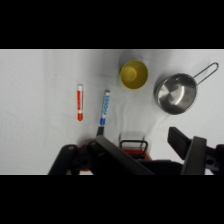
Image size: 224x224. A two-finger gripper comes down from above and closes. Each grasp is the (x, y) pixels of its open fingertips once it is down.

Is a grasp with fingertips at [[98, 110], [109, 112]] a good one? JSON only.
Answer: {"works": true}

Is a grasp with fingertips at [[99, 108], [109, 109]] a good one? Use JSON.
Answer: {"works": true}

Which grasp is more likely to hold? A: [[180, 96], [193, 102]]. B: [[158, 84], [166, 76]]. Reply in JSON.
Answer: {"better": "A", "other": "too_narrow"}

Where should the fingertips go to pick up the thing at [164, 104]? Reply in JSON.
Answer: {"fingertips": [[162, 115], [169, 102]]}

